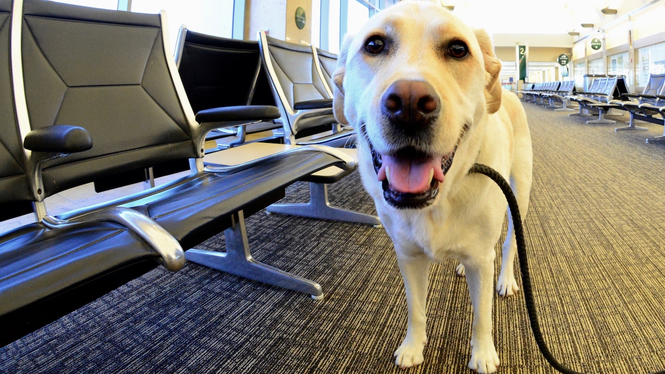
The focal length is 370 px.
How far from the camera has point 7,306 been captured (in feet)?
2.02

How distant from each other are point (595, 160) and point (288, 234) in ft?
12.5

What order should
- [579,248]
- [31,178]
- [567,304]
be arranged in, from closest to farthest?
[31,178] < [567,304] < [579,248]

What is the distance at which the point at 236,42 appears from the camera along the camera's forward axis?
9.23ft

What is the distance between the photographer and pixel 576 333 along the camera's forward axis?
135 cm

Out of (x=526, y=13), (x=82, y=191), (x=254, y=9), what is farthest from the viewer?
(x=526, y=13)

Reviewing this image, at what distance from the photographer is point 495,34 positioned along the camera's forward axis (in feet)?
94.2

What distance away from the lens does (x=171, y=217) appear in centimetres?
98

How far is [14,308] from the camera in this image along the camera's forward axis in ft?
2.03

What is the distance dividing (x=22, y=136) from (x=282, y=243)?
1.35 metres

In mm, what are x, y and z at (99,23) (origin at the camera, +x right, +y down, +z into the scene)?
(-1031, -723, 1643)

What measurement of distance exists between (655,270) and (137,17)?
275cm

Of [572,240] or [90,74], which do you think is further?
[572,240]

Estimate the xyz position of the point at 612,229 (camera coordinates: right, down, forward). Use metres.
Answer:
(1.70, 0.26, 2.25)

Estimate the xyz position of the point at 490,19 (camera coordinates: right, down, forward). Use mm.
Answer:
(11863, -12567, 27922)

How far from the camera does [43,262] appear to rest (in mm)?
746

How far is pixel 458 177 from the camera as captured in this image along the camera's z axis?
3.32 feet

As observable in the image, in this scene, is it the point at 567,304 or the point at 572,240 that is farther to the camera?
the point at 572,240

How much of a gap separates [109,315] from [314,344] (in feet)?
3.00

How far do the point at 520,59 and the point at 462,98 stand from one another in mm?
31651

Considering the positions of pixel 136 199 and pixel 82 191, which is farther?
pixel 82 191

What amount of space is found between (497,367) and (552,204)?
6.52ft

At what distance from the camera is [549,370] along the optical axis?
3.90ft
